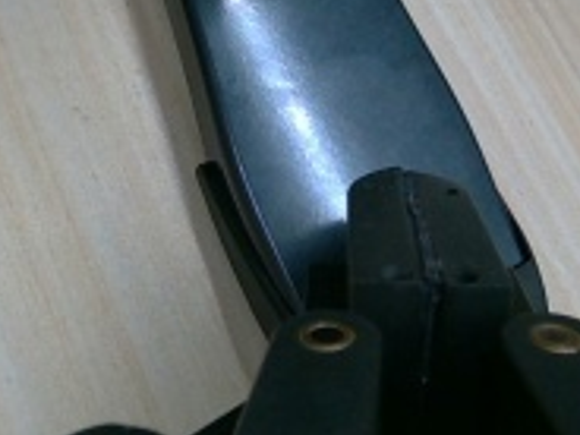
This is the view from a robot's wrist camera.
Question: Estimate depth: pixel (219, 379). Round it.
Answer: About 12 centimetres.

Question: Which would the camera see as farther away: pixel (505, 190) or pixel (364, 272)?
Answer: Pixel (505, 190).

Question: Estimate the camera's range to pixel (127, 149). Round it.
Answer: About 13 centimetres.

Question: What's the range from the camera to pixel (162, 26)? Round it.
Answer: About 13 centimetres.

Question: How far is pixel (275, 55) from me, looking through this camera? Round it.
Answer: About 12 centimetres.

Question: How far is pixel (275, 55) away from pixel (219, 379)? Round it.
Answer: About 6 centimetres.

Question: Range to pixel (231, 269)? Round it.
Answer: About 12 centimetres.

